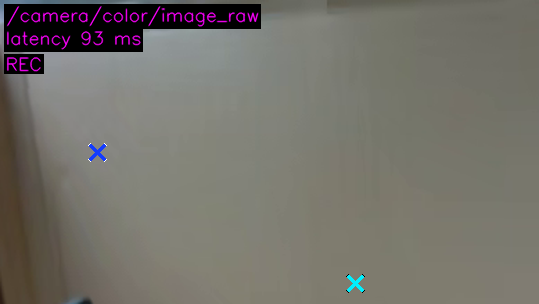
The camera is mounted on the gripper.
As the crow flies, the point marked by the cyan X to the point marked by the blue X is 0.47 m.
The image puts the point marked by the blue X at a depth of 0.78 m.
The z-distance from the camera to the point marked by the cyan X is 0.69 m.
